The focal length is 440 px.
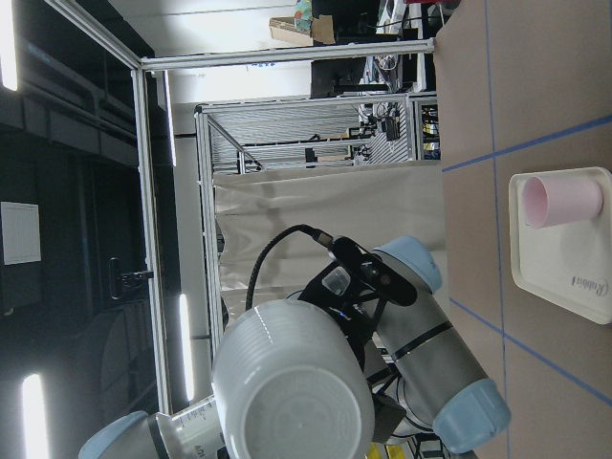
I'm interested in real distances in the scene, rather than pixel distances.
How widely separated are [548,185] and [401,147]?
1.543 m

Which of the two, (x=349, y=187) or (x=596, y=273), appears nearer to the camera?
(x=596, y=273)

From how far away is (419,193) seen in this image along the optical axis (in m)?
1.932

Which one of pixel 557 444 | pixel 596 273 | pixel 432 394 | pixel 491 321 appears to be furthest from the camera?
pixel 491 321

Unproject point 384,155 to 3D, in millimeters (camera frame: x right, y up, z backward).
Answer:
(440, 412, -2501)

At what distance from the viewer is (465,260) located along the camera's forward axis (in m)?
1.215

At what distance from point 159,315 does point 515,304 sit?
1.020 m

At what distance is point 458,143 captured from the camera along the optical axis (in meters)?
1.207

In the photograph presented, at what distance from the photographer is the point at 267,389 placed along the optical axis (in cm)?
28.3

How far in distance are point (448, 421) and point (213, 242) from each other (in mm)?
1637

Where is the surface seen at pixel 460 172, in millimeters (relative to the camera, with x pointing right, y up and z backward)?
(417, 151, -1204)

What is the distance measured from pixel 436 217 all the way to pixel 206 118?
1.128m

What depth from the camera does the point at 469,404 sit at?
43.4 centimetres

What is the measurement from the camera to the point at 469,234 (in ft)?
3.802

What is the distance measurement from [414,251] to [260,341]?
27.1 centimetres

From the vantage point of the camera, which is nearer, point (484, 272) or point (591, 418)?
point (591, 418)

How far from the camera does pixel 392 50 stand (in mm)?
1349

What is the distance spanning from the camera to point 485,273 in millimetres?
1069

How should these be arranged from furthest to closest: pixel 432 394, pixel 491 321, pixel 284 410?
pixel 491 321 > pixel 432 394 > pixel 284 410

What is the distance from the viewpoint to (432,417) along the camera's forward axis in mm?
450

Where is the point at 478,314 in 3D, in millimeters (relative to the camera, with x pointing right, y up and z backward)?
(442, -222, -1140)

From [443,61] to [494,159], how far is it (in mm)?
463

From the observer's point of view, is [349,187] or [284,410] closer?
[284,410]
